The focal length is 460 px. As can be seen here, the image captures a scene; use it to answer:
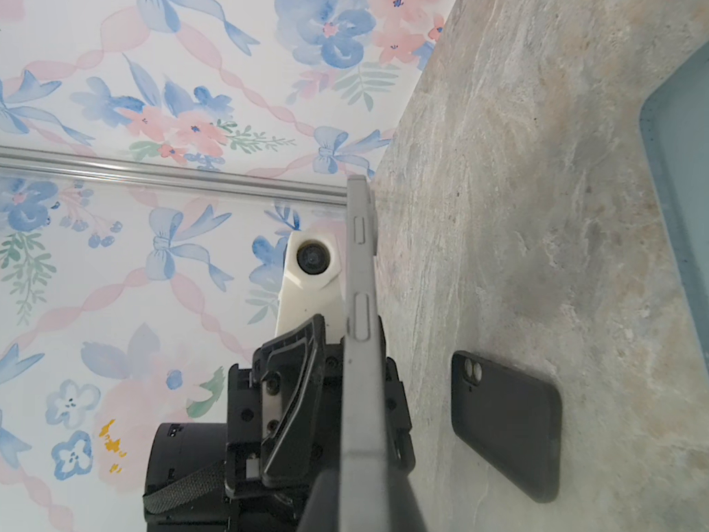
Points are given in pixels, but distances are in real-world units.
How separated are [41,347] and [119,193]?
0.956ft

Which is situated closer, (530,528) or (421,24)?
(530,528)

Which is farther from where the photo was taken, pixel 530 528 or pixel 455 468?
pixel 455 468

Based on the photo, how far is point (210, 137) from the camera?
835mm

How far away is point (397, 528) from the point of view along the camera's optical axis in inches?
3.02

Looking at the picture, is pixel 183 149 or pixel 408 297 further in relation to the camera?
pixel 183 149

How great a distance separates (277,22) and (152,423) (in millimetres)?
610

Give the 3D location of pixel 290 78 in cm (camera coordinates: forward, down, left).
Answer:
(70.6, -27.4, 10.1)

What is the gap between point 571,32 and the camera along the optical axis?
0.32 m

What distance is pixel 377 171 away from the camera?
87.2 cm

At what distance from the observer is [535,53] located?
0.36m

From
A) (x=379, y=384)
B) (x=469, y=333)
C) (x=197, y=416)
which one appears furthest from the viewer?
(x=197, y=416)

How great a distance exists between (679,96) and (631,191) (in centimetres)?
5.3

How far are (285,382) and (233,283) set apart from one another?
68.0cm

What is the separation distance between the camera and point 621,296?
26.5 centimetres

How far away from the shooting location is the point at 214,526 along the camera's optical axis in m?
0.31

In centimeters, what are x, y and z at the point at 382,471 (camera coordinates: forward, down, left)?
(8.2, 3.3, -0.5)

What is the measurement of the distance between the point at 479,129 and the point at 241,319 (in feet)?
1.88

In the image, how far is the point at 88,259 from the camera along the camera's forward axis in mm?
843

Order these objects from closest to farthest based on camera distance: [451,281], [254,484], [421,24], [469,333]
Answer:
[254,484] < [469,333] < [451,281] < [421,24]

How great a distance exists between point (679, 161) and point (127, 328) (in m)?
0.82

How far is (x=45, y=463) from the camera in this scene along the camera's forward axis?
2.341ft

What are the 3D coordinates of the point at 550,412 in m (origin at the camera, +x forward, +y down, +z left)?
(0.311, 0.091, -0.130)
